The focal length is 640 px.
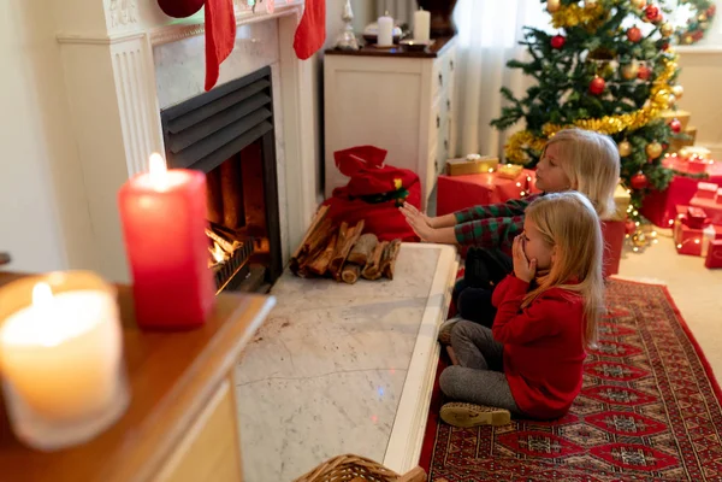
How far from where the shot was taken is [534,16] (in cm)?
383

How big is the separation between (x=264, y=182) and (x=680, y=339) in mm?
1608

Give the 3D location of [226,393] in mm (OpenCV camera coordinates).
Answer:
(-133, 151, 635)

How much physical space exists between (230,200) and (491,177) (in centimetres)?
128

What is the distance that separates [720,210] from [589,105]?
2.60 feet

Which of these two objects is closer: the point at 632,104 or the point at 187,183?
the point at 187,183

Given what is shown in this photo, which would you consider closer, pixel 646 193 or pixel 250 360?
pixel 250 360

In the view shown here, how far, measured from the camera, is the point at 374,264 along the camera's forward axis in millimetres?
2445

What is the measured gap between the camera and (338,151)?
2.93m

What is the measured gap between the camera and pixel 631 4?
111 inches

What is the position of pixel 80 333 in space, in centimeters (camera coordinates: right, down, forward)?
(-20, 7, 46)

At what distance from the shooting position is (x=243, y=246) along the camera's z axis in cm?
216

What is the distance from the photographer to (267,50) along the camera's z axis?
7.45 feet

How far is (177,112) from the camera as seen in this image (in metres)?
1.62

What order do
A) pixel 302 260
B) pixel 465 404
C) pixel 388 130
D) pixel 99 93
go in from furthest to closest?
pixel 388 130
pixel 302 260
pixel 465 404
pixel 99 93

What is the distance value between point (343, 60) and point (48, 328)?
270cm

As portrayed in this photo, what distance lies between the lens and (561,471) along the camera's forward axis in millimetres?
1675

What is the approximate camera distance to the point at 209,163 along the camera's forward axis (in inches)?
72.1

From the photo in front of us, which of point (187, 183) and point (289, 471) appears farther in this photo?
point (289, 471)

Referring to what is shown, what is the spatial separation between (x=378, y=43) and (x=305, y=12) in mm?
1005

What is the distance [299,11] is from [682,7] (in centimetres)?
279

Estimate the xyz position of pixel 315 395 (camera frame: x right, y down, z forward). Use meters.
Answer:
(-0.13, 0.44, 1.81)

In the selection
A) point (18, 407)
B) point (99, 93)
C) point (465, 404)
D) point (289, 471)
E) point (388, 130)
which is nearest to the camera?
point (18, 407)
